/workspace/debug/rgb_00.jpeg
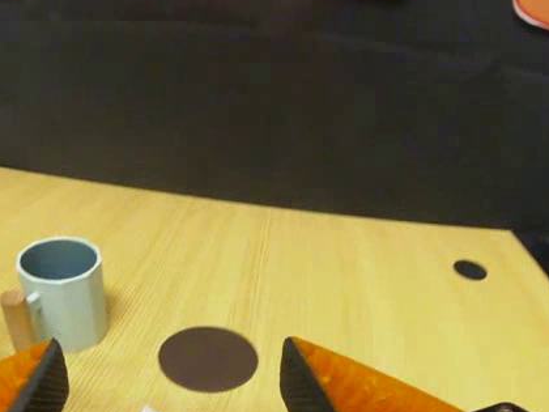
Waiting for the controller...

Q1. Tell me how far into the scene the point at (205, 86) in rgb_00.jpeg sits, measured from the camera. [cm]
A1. 56.0

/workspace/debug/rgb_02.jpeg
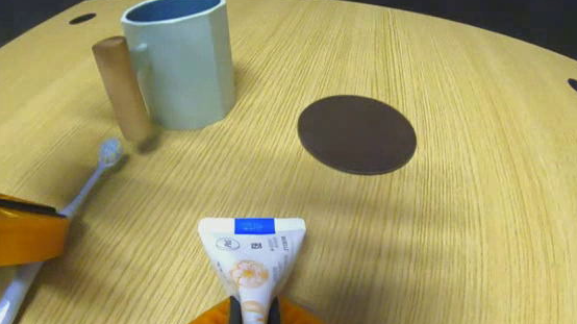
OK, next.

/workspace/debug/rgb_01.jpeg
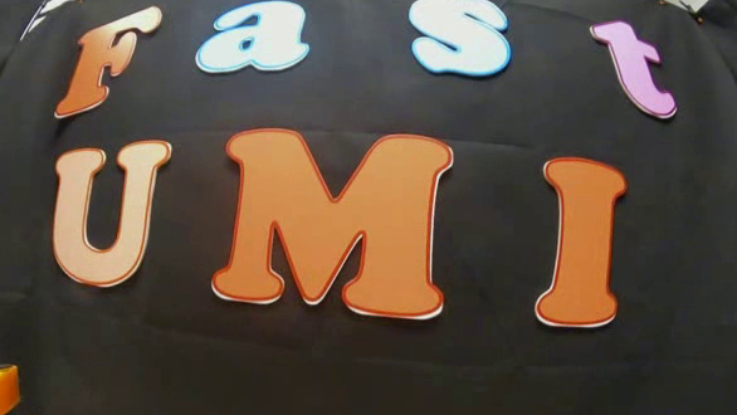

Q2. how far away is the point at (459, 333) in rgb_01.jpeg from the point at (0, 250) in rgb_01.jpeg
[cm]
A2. 92.0

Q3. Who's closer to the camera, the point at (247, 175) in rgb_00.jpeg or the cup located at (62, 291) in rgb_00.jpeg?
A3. cup located at (62, 291) in rgb_00.jpeg

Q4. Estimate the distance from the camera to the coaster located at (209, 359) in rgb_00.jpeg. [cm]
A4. 36.3

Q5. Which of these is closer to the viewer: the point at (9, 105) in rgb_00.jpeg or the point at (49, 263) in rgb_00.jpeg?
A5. point at (49, 263) in rgb_00.jpeg

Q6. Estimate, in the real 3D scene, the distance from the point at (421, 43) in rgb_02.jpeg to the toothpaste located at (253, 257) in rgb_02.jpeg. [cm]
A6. 37.1

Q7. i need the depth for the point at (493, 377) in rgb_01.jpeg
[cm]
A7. 53.4

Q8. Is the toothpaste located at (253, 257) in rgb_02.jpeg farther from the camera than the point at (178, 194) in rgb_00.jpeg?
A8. No.

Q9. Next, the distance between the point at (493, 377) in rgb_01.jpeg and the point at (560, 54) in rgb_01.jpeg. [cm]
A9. 64.9

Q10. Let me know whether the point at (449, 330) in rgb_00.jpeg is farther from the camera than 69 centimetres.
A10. No.

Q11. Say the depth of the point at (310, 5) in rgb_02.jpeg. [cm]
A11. 46.3

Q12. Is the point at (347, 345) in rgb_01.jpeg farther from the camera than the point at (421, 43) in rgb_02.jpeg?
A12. Yes.

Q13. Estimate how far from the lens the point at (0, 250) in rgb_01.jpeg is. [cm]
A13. 59.1

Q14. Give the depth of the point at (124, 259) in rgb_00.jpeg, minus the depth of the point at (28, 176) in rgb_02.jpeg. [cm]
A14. 27.7

